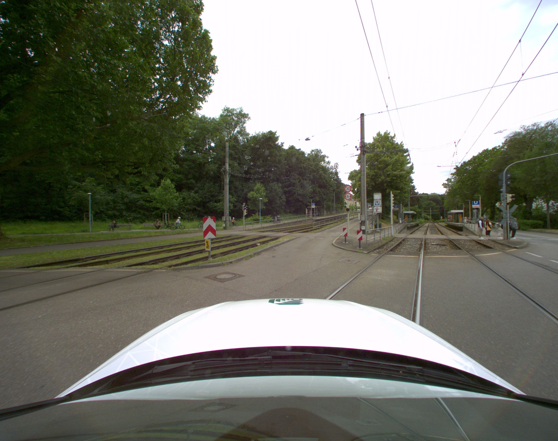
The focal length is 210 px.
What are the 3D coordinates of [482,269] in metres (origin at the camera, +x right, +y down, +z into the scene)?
(6.07, 1.50, 6.35)

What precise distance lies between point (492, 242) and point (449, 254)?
870 centimetres

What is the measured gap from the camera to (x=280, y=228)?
1226 inches

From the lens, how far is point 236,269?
6434 mm

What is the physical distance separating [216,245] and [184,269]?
5687 millimetres

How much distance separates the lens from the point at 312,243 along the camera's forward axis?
42.3 ft

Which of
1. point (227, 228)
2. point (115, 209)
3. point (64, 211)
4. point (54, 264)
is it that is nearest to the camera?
point (54, 264)

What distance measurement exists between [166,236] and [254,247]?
10.8 meters

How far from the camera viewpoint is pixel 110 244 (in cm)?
1321

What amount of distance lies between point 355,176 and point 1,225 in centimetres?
3798

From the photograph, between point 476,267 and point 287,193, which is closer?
point 476,267

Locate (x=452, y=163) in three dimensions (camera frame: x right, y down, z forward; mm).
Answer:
(12323, -4019, 15198)

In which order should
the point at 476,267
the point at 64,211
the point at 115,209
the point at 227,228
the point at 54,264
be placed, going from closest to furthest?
the point at 476,267 → the point at 54,264 → the point at 227,228 → the point at 64,211 → the point at 115,209

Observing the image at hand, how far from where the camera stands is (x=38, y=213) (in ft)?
89.0

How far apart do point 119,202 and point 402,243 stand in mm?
38613

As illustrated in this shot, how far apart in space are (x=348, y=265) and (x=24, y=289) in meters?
8.23

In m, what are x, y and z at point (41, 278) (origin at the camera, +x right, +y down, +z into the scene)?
(-6.31, 1.54, 5.45)

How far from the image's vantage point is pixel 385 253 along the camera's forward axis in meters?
9.50

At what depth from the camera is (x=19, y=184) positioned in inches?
995

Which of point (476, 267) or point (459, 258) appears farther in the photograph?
point (459, 258)

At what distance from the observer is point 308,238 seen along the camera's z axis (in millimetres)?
15306

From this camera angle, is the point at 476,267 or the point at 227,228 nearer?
the point at 476,267

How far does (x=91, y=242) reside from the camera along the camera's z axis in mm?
13896
